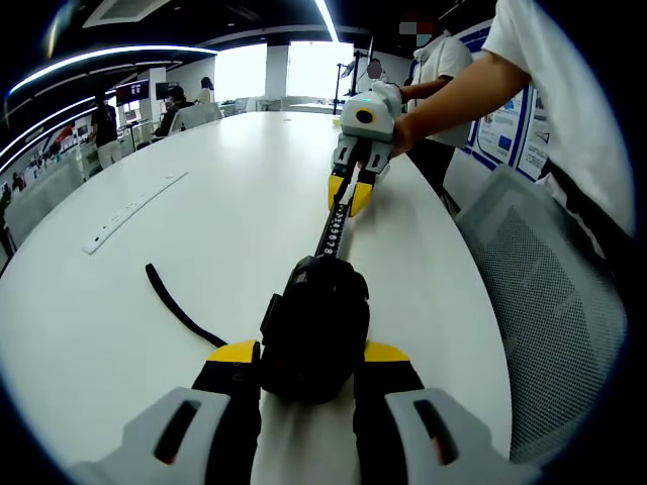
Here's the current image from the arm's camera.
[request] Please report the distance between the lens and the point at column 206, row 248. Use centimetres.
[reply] 23.4 cm
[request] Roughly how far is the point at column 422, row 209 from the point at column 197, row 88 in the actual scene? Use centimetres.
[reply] 647.1 cm
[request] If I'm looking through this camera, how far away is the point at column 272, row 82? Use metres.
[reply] 4.238 m
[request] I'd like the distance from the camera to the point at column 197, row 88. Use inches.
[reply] 152.1 in
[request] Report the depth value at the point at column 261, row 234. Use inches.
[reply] 10.3 in
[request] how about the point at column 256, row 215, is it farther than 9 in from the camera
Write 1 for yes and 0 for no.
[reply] 1
